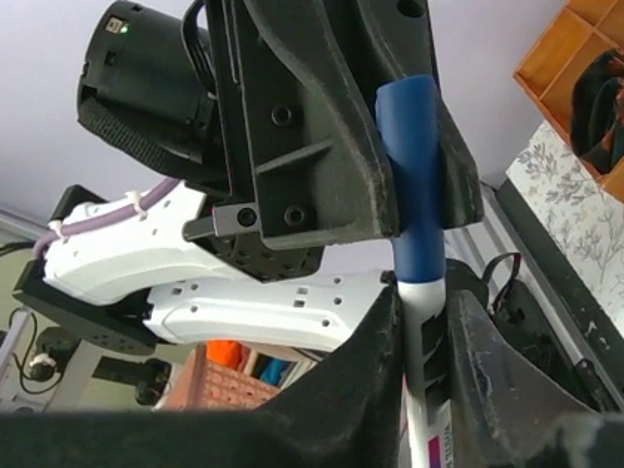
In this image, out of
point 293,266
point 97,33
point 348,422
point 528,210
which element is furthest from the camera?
point 528,210

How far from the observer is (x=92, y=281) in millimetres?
478

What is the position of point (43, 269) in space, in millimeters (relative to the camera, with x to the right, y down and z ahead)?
(-184, 25, 493)

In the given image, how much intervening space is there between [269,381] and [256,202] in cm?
89.0

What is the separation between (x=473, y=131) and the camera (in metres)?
0.724

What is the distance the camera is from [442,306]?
13.4 centimetres

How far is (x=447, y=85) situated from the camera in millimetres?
696

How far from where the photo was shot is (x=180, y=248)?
410mm

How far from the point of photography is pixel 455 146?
0.127m

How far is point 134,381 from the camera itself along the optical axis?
4.655ft

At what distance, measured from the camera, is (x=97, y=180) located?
75.0cm

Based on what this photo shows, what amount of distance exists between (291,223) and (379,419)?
0.367ft

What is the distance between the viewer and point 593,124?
0.478m

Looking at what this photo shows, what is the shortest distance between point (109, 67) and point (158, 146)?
0.129 ft

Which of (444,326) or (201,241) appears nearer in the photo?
(444,326)

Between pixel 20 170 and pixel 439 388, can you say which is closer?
pixel 439 388

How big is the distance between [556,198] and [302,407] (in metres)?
0.561

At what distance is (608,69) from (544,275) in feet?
0.630

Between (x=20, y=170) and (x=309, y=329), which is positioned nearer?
(x=309, y=329)

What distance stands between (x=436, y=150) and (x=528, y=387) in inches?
2.15

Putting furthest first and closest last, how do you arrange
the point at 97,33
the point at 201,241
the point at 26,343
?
the point at 26,343
the point at 201,241
the point at 97,33

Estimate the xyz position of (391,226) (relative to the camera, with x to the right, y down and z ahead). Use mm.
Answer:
(15, -1, 123)

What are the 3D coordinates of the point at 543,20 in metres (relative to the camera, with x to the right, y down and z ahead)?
(0.248, -0.231, 0.656)
